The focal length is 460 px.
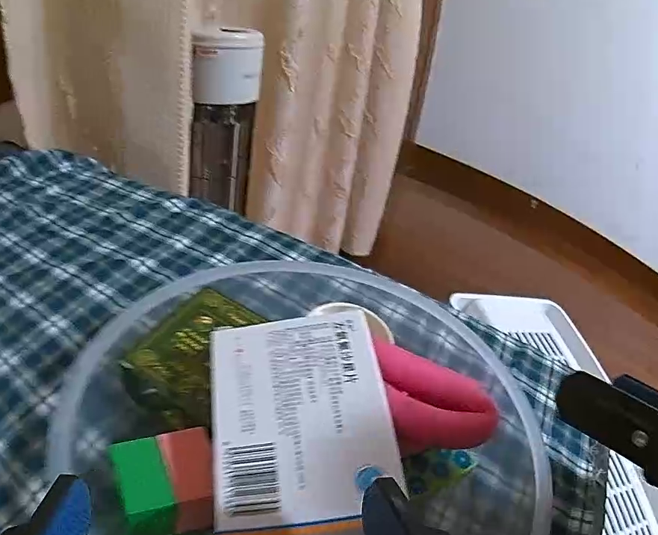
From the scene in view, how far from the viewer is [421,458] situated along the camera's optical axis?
0.198m

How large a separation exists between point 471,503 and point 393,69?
1.277m

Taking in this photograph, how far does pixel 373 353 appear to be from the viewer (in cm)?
17.3

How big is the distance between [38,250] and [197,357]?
0.626 ft

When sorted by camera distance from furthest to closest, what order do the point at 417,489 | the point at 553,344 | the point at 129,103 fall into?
the point at 553,344 → the point at 129,103 → the point at 417,489

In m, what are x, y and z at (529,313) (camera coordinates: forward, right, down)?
(0.582, 0.274, 0.049)

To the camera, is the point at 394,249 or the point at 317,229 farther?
the point at 394,249

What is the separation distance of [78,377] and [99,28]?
44.0 centimetres

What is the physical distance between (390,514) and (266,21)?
2.726ft

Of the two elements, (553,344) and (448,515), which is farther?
(553,344)

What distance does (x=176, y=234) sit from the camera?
1.087 feet

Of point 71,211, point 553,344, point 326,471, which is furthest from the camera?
point 553,344

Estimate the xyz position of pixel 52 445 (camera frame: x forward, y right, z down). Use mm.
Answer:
(145, -106, 67)

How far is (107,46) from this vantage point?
0.444m

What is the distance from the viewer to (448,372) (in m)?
0.198

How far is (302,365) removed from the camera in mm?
169

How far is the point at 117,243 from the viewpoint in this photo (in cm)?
31.2

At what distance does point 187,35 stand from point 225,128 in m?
0.176

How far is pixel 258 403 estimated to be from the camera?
0.518 feet

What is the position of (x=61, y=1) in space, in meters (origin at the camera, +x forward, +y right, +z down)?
(0.408, -0.279, -0.332)

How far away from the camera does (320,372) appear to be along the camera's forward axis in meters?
0.167

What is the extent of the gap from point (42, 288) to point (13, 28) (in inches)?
13.31

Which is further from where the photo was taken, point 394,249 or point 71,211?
point 394,249
